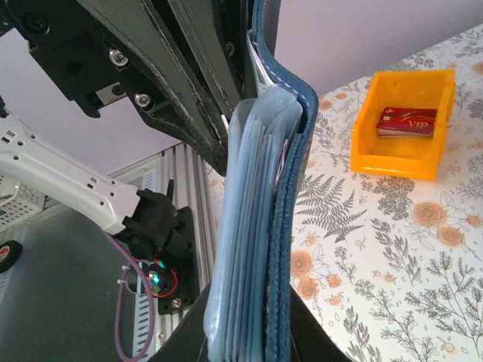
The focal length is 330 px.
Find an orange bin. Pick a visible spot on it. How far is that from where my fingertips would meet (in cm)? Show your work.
Where the fingertips would meet: pixel (252, 299), depth ~ 9.5 cm
Orange bin: pixel (429, 94), depth ~ 53.0 cm
Forward = object depth - fingertip depth = 53.0 - 9.5 = 43.5 cm
Right of the fingertips ~ 30.1 cm
Down from the fingertips ~ -18.1 cm
Distance = sqrt(forward**2 + right**2 + down**2) = sqrt(43.5**2 + 30.1**2 + (-18.1)**2) = 55.9 cm
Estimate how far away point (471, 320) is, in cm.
35.9
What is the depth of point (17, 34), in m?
0.549
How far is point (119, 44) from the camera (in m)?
0.100
